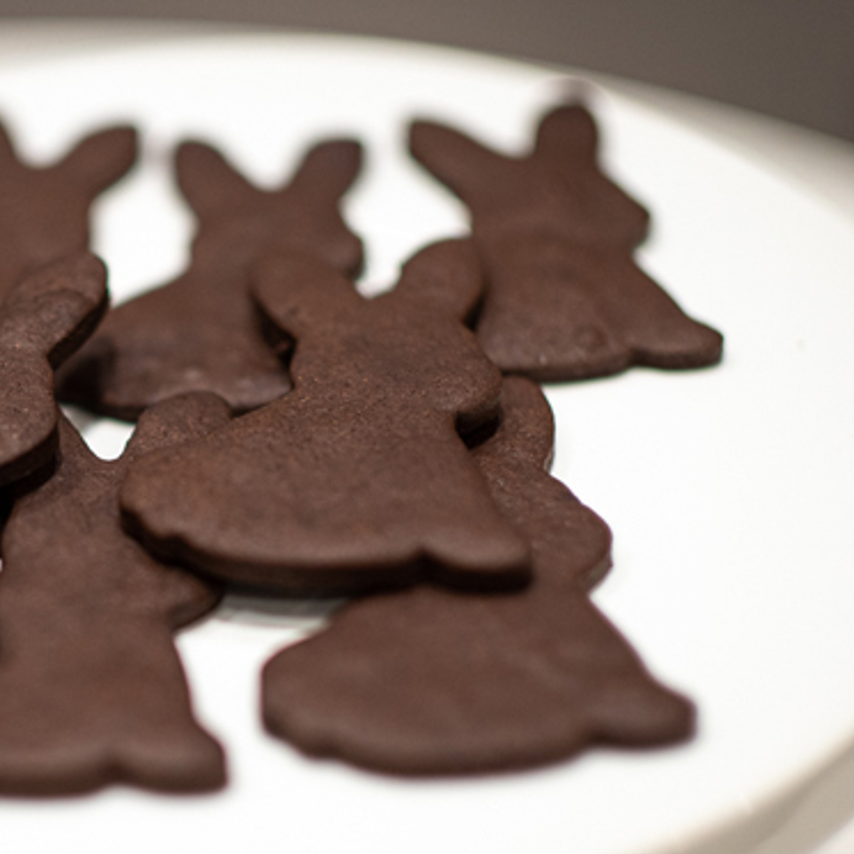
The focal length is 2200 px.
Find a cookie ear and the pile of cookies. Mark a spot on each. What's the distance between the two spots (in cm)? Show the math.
Cookie ear: at (53, 306), depth ≈ 35.6 cm
Pile of cookies: at (53, 536), depth ≈ 32.6 cm
Gap in the image plane ≈ 3.7 cm
Depth gap = 35.6 − 32.6 = 3.0 cm
Straight-line distance = √(gap in the image plane² + depth gap²) = √(3.7² + 3.0²) = 4.8 cm
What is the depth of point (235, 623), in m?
0.323
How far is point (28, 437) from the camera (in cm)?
33.1
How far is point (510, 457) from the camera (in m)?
0.345
